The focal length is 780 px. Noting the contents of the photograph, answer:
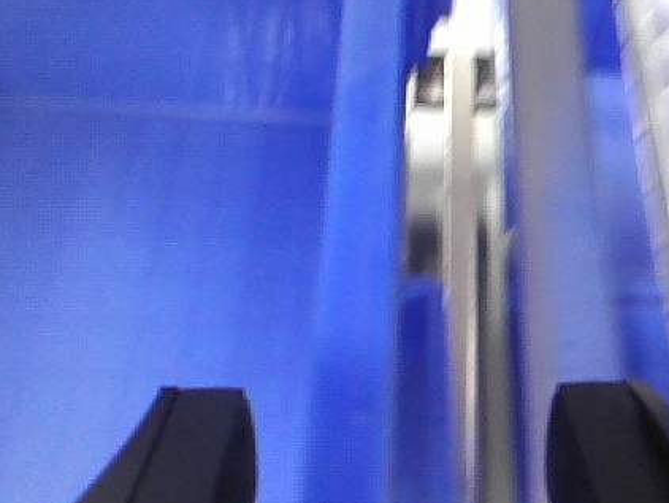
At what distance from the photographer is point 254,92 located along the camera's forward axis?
1.193 feet

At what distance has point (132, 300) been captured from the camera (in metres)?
0.334

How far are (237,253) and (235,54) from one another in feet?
0.292

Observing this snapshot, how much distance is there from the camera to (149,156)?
36.4 cm

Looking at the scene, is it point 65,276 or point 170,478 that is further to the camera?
point 65,276

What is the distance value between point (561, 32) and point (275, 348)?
22.2cm

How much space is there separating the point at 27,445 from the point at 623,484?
10.70 inches

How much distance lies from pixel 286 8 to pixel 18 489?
0.708ft

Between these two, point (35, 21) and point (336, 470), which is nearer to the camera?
point (336, 470)

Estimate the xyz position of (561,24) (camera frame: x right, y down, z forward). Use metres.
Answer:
(0.120, -0.120, 0.400)

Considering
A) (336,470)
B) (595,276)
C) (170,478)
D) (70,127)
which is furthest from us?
(70,127)

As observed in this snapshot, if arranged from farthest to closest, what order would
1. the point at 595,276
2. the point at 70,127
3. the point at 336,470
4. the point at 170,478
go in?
the point at 70,127, the point at 595,276, the point at 336,470, the point at 170,478

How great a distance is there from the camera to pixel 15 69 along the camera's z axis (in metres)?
0.364

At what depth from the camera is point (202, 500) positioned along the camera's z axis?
0.088 metres

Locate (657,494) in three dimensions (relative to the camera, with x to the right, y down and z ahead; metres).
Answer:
(0.037, 0.028, 0.088)

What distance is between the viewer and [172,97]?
1.195 feet

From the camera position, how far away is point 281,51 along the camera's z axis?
348mm

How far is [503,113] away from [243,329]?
0.531ft

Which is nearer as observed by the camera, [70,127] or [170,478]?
[170,478]

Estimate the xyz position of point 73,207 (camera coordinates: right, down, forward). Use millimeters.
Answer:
(-116, -20, 356)

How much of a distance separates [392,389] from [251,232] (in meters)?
0.190

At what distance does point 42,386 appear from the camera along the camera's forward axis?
1.051ft

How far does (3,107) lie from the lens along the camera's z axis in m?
0.386
